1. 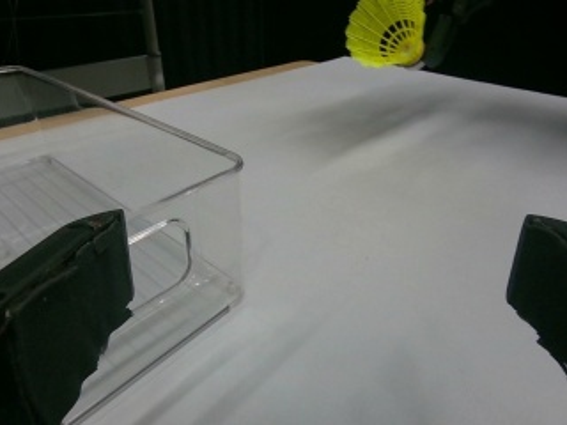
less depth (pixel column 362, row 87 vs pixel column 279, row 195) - pixel column 279, row 195
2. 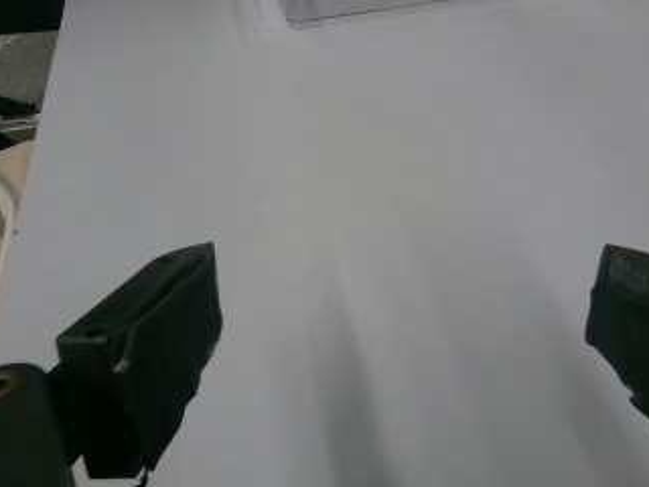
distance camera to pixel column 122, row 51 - 0.343 m
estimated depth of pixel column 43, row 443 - 0.054 m
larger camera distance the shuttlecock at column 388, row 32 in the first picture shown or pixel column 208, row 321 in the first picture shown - the shuttlecock at column 388, row 32 in the first picture shown
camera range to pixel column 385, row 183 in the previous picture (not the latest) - 0.312 m
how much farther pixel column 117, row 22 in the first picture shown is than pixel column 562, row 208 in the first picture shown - 1.100 m
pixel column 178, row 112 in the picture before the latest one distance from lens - 0.439 m
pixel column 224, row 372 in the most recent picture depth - 0.188 m
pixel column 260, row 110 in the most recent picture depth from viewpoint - 0.289 m
